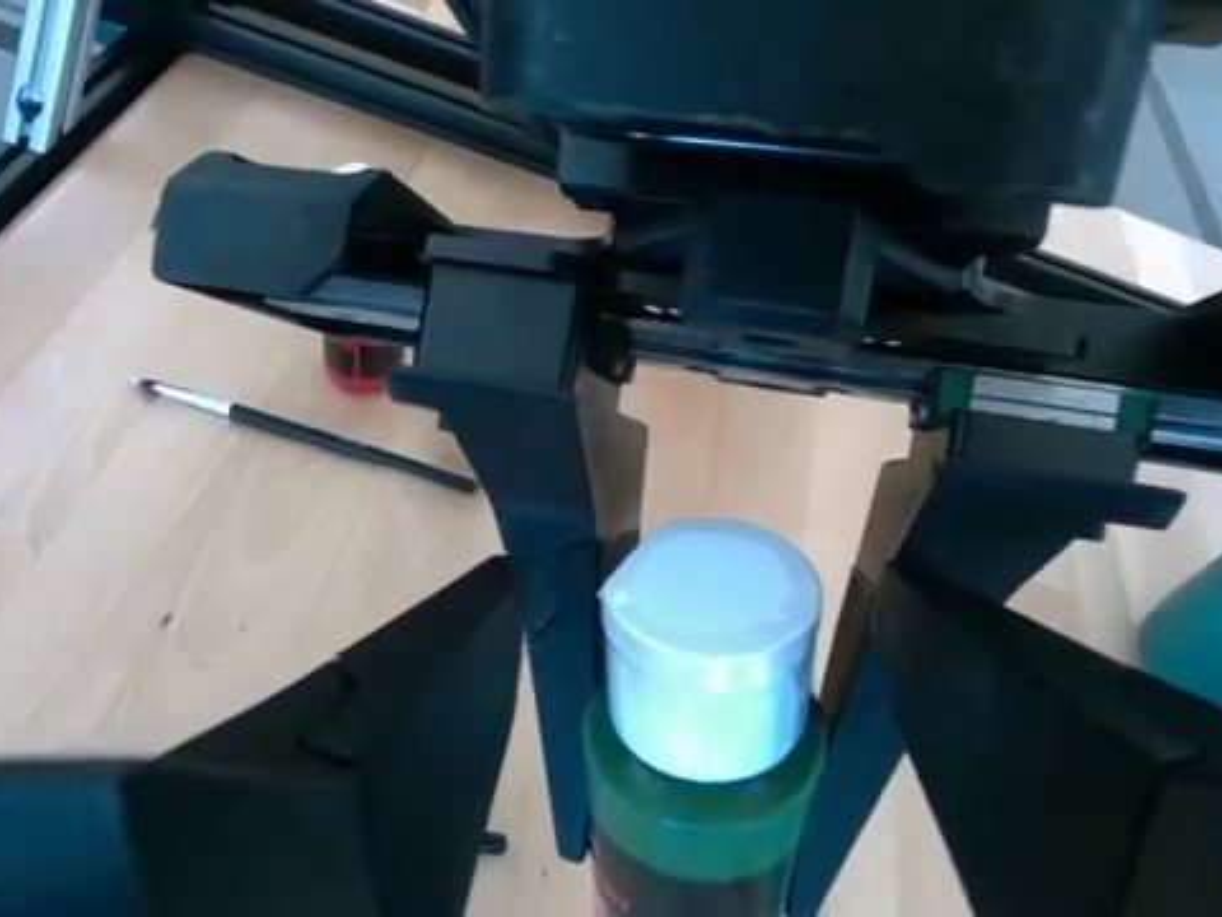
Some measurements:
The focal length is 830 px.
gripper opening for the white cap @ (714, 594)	0.9 in.
